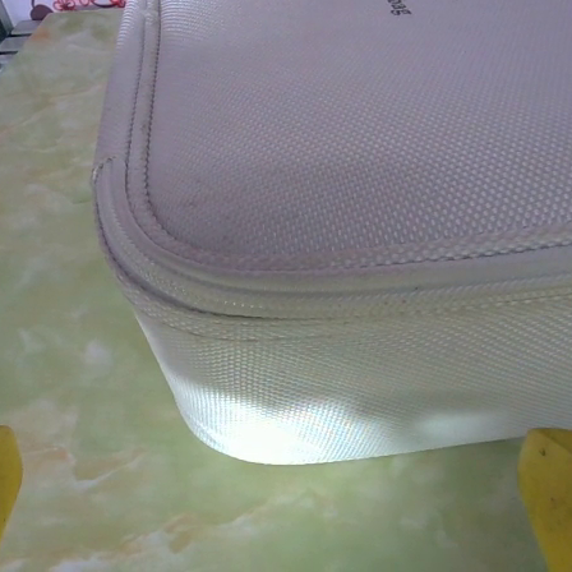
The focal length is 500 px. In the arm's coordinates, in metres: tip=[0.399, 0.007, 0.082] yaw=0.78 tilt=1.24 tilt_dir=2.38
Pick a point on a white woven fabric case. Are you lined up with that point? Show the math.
White woven fabric case: at (364, 151)
Spot straight below the gripper: (284, 524)
Gap right in the picture ≈ 0.023 m
Gap up in the picture ≈ 0.055 m
Picture right, in the arm's axes = (cos(yaw), sin(yaw)) = (cos(0.78), sin(0.78)) = (0.711, 0.703)
Picture up, in the arm's axes = (-sin(yaw), cos(yaw)) = (-0.703, 0.711)
Move = gap right * picture right + gap up * picture up = 0.023 * (0.711, 0.703) + 0.055 * (-0.703, 0.711) = (-0.022, 0.055) m
Goal = tip + move = (0.399, 0.007) + (-0.022, 0.055) = (0.377, 0.062) m
Distance to move = sqrt((-0.022)^2 + 0.055^2) = 0.059 m
Lined up (within 0.02 m)? 0.059 >= 0.02, so no
